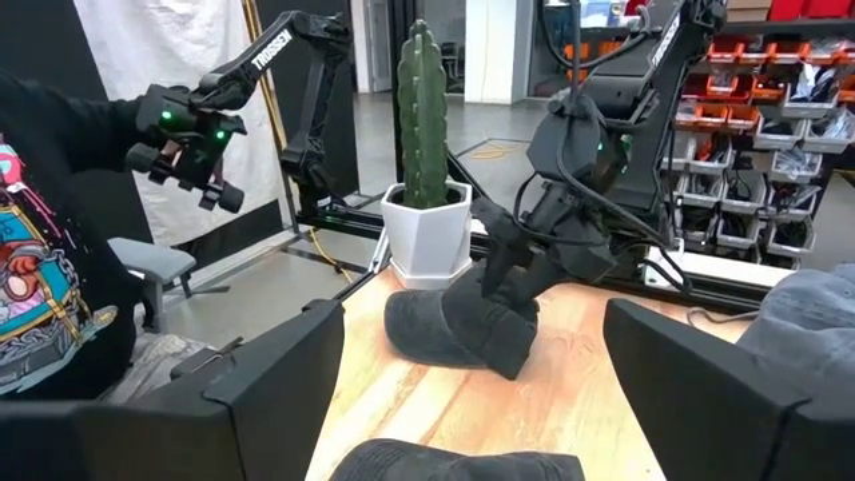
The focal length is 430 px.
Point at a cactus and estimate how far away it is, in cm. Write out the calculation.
Location: (426, 108)
Opposite edges: (399, 115), (446, 113)
Size in pixels = √((446 - 399)² + (115 - 113)²) = 47 px
Real size ≈ 6.5 cm
Distance from the camera = focal length · real size / size in pixels = 430 · 6.5 / 47 = 59.5 cm
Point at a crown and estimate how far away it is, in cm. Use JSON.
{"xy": [508, 301], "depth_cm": 51.1}
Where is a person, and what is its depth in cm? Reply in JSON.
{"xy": [39, 307], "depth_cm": 46.8}
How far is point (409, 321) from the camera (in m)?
0.546
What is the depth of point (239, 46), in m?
2.300
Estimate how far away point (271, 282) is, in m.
2.449
